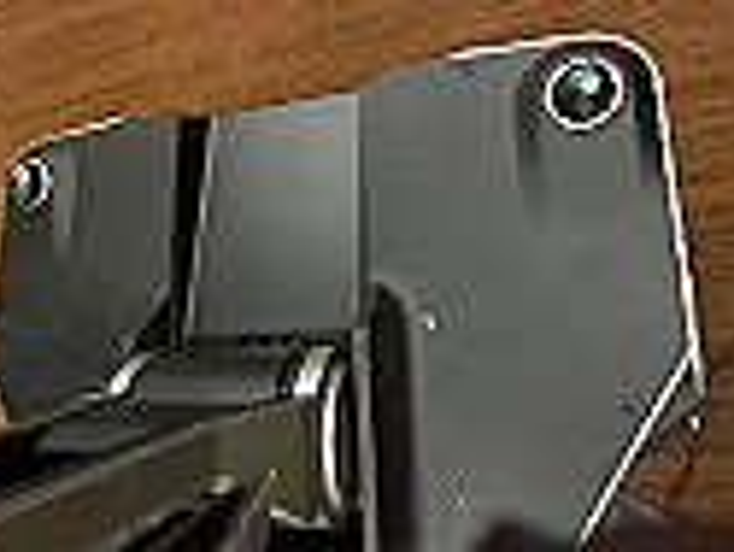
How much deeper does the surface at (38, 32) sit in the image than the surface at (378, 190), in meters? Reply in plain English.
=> Relative to the camera, the surface at (38, 32) is deeper than the surface at (378, 190) by 0.438 m.
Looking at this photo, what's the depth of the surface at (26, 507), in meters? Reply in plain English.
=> The camera's distance to the surface at (26, 507) comes out to 0.167 m.
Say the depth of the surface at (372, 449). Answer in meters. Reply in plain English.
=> In camera coordinates, the surface at (372, 449) has a depth of 0.369 m.
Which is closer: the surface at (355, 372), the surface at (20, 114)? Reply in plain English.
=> Between the surface at (355, 372) and the surface at (20, 114), the one more in the foreground is the surface at (355, 372).
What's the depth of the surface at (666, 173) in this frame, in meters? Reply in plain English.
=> The surface at (666, 173) appears at a camera distance of 0.378 m.
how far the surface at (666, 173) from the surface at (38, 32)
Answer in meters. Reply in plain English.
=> The vector from the surface at (666, 173) to the surface at (38, 32) has a length of 0.967 m.
